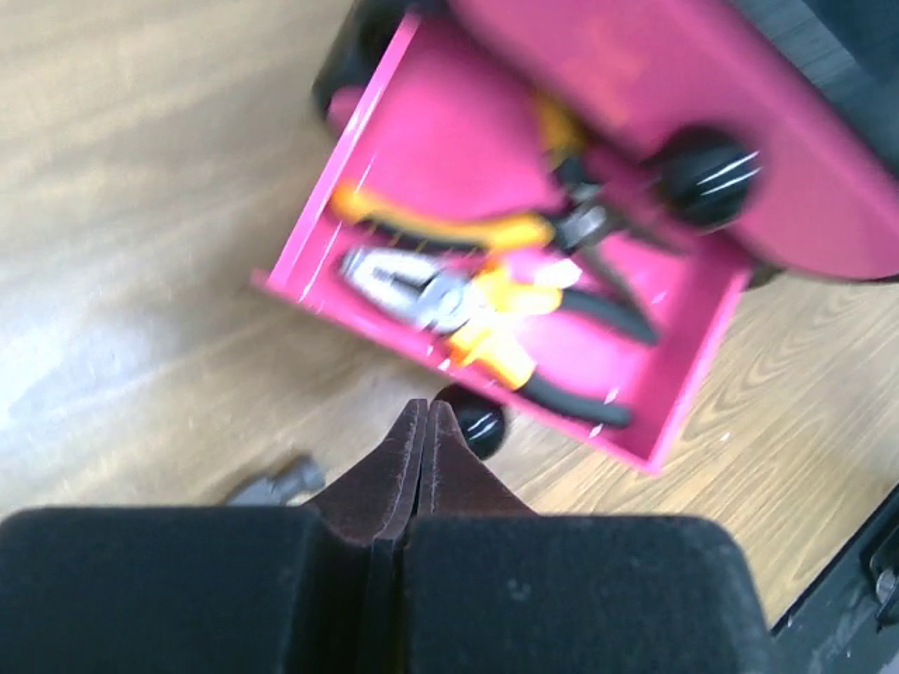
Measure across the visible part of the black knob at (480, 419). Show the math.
Actual size ≈ 3.0 cm
Edges: (454, 385), (501, 446)
Apparent size = √((501 − 454)² + (446 − 385)²) = 77 px
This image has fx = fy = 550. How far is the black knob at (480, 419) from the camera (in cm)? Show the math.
Distance from the camera = focal length × actual size / apparent size = 550 × 3.0 / 77 = 21.4 cm
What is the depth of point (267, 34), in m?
0.245
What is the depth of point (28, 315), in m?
0.211
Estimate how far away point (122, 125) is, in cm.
22.2
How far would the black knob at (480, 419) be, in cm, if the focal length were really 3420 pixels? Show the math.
Distance from the camera = focal length × actual size / apparent size = 3420 × 3.0 / 77 = 133.2 cm
